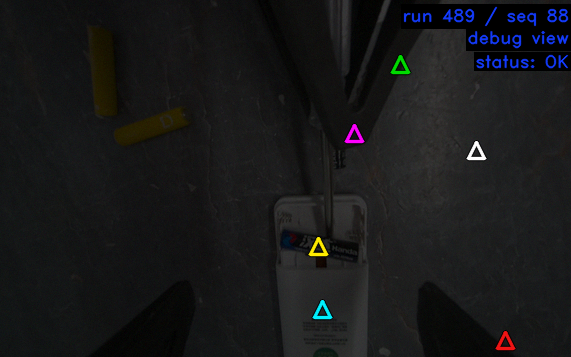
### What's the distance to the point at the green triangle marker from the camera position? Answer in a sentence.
The depth is 75 mm.

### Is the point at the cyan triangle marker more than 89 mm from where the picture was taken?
Yes.

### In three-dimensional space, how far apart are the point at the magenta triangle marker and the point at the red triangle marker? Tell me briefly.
177 mm or so.

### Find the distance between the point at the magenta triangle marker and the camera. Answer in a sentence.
It's 87 mm away.

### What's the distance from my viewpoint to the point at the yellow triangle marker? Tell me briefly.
Somewhere near 131 mm.

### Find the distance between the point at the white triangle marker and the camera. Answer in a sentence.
Its depth is about 122 mm.

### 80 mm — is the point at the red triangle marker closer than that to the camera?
No.

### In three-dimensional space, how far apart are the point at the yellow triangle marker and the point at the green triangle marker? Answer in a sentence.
The distance is about 93 mm.

